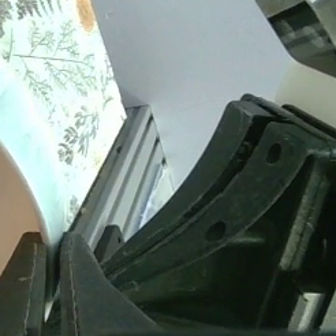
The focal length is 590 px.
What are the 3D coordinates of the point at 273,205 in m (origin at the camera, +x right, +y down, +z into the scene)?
(0.035, 0.013, 0.209)

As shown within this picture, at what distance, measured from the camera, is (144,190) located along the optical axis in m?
0.643

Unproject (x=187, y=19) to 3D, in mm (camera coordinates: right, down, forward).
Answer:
(19, -159, 642)

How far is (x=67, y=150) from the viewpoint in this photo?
470 millimetres

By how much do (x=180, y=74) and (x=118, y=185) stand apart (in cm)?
17.8

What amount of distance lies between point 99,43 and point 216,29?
0.141 meters

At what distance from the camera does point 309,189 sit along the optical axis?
20.1cm

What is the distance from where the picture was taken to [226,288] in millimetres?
219

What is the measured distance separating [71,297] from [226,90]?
602mm

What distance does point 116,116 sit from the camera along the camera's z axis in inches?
23.50

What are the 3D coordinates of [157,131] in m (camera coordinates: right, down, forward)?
(-0.015, -0.044, 0.720)

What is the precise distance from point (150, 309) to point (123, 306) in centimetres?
12.5

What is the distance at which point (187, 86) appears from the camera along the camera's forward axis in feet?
2.248

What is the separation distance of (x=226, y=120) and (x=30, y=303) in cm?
15.4

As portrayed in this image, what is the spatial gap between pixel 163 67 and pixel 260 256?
1.597 ft

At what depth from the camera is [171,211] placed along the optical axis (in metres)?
0.228

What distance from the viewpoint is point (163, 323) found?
0.698 feet

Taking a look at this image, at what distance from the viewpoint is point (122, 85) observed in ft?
2.269
